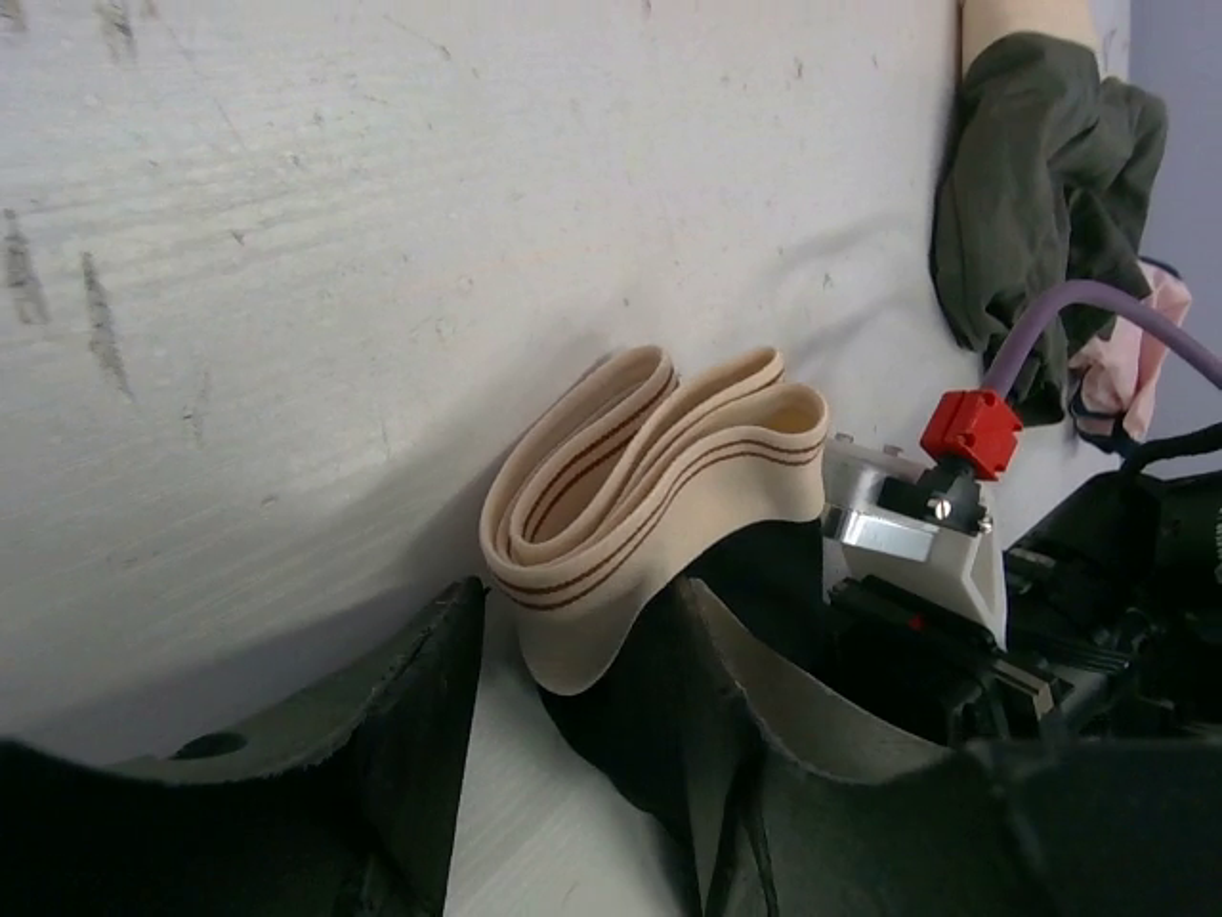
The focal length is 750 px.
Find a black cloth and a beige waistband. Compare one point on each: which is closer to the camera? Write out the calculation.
Black cloth: at (1045, 190), depth ≈ 32.0 cm
Beige waistband: at (642, 469), depth ≈ 14.4 cm
Comparison: 14.4 < 32.0
Closer: beige waistband
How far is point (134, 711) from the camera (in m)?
0.110
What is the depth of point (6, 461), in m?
0.096
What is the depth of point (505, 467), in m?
0.153
